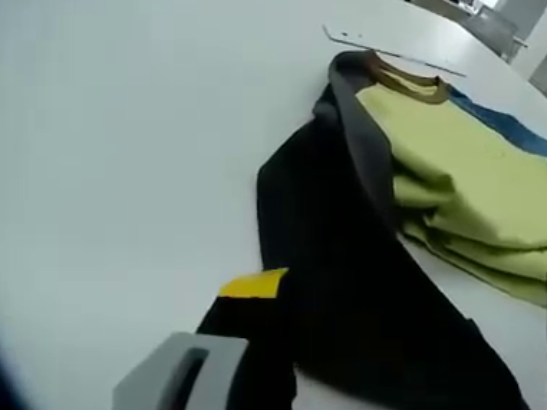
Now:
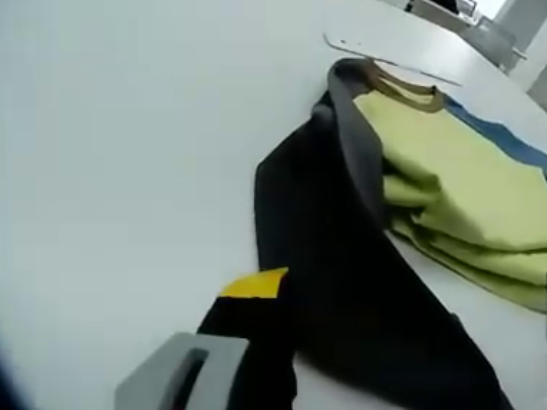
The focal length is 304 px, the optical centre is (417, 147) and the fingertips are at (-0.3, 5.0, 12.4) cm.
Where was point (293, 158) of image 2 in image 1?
[295, 158]
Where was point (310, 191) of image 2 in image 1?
[317, 195]
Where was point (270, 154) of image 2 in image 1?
[272, 156]
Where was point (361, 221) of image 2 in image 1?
[369, 222]
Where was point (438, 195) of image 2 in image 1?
[452, 196]
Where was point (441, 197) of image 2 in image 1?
[455, 197]
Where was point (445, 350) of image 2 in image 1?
[459, 357]
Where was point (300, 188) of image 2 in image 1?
[303, 188]
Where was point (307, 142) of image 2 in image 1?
[311, 142]
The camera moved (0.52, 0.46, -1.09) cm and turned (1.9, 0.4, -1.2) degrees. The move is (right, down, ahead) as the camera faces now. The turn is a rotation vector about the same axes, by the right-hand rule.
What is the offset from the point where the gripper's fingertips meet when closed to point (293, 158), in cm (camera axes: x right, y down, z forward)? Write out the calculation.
Same point in image 1: (295, 158)
Lens distortion: small
With the camera's turn undone = (295, 158) rotated by (-1.9, -0.4, 1.2) degrees = (292, 166)
Shift in y = 166 - 158 = 8 px, too small to triangulate
Estimated depth ≈ 18.9 cm
Right of the camera ≈ -8.2 cm
Down from the camera ≈ 0.7 cm
Offset = (right, down, depth) - fingertips = (-8.2, 0.7, 18.9) - (-0.3, 5.0, 12.4) = (-7.9, -4.3, 6.5) cm
Between the fingers? no
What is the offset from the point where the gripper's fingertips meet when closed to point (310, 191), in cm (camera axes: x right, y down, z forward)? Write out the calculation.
Same point in image 1: (317, 195)
Lens distortion: small
With the camera's turn undone = (317, 195) rotated by (-1.9, -0.4, 1.2) degrees = (313, 203)
Shift in y = 203 - 191 = 12 px
Pixels from centre = 203 - 147 = 56 px
Depth = (focal length * move down - pixels from centre * move ahead) / shift = (304 * 0.46 - 56 * (-1.09)) / 12 = (139.84 - (-61.04)) / 12 = 200.88 / 12 = 16.7 cm
Right of the camera ≈ -6.2 cm
Down from the camera ≈ 2.6 cm
Offset = (right, down, depth) - fingertips = (-6.2, 2.6, 16.7) - (-0.3, 5.0, 12.4) = (-5.9, -2.4, 4.3) cm
Between the fingers? no
